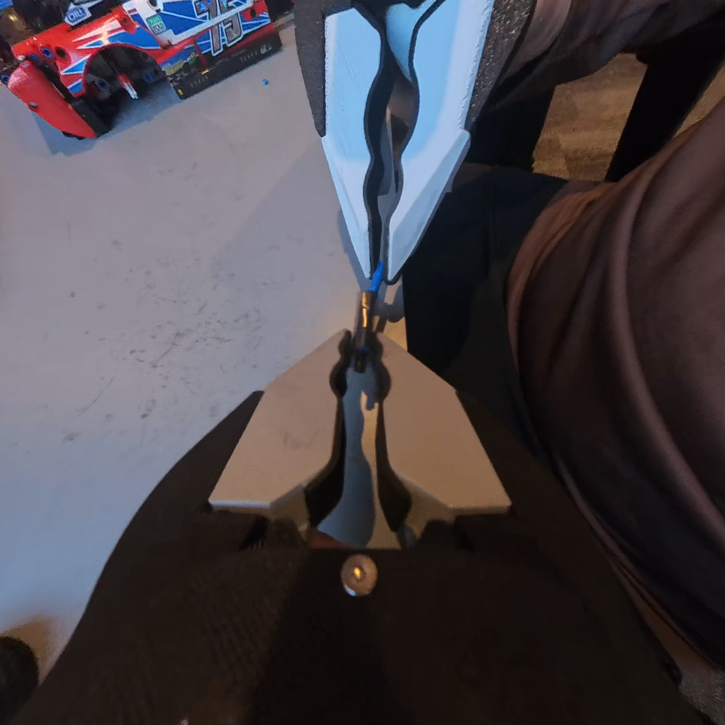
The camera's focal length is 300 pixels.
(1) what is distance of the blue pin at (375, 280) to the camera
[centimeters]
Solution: I'd estimate 14.6 centimeters.
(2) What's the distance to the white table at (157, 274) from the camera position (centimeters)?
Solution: It's roughly 19.6 centimeters from the lens.
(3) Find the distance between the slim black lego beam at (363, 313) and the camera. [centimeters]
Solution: Approximately 14.4 centimeters.
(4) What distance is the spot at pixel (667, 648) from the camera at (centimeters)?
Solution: 19.9 centimeters.
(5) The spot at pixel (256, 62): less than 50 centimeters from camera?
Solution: yes
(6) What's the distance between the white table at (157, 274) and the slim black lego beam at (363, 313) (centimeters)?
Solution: Around 14.6 centimeters.
